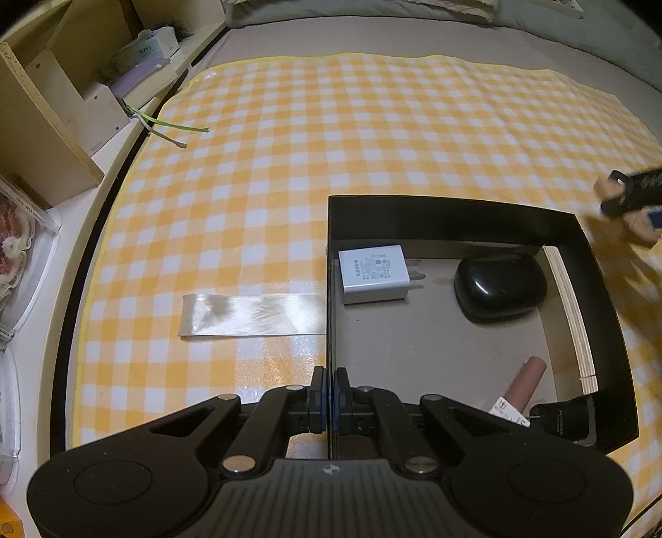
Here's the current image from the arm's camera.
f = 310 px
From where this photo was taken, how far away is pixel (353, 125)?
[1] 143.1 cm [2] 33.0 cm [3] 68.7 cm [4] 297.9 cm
[2]
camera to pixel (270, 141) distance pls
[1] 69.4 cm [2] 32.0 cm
[2]
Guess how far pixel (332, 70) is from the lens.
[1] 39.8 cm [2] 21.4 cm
[1]
